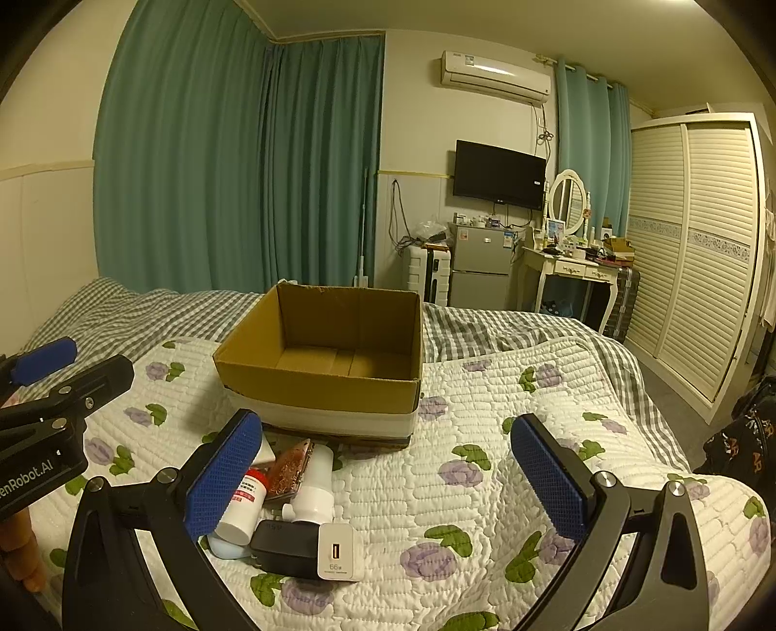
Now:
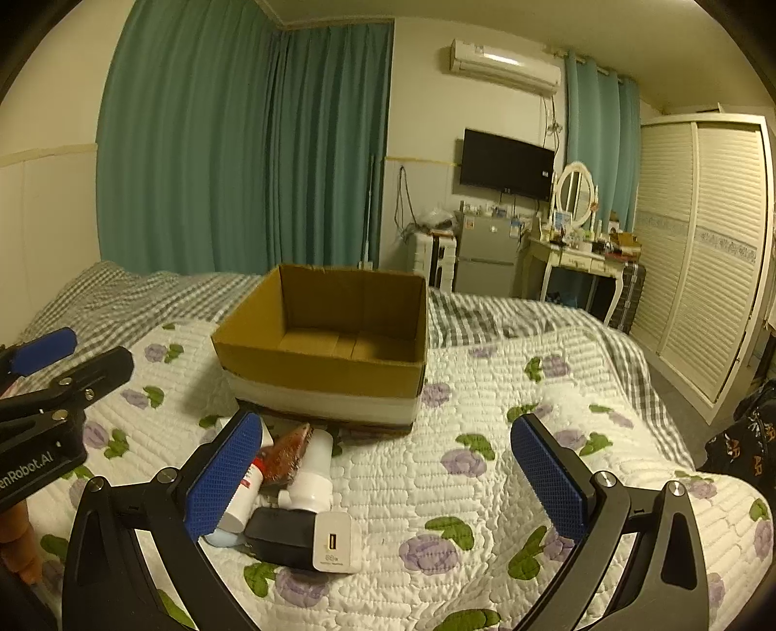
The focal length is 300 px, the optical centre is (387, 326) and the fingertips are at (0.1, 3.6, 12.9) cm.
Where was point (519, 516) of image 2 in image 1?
[516, 523]
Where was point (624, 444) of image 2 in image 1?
[617, 451]
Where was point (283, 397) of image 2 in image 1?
[284, 414]
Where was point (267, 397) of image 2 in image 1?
[268, 414]
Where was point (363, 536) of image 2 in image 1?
[365, 546]
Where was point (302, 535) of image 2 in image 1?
[306, 546]
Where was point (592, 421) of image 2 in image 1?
[585, 429]
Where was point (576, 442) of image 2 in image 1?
[572, 448]
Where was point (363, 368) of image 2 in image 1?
[361, 385]
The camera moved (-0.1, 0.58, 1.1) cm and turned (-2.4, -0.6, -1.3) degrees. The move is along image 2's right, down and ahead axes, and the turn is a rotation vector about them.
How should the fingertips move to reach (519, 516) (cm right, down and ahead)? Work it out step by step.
Same point in image 1: (516, 523)
Lens distortion: too large to triangulate
Estimated depth ~ 20.5 cm
Right of the camera ~ 11.6 cm
Down from the camera ~ 16.7 cm
From the fingertips = (right, down, depth) - fingertips = (11.6, 16.7, 20.5) - (0.1, 3.6, 12.9) = (11.5, 13.1, 7.6) cm
Is that point where the fingertips would close? no
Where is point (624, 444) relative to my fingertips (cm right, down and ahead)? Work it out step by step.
Same point in image 1: (617, 451)
Lens distortion: too large to triangulate
Estimated depth ~ 20.8 cm
Right of the camera ~ 23.3 cm
Down from the camera ~ 11.7 cm
From the fingertips = (right, down, depth) - fingertips = (23.3, 11.7, 20.8) - (0.1, 3.6, 12.9) = (23.2, 8.1, 7.9) cm
Is that point where the fingertips would close? no
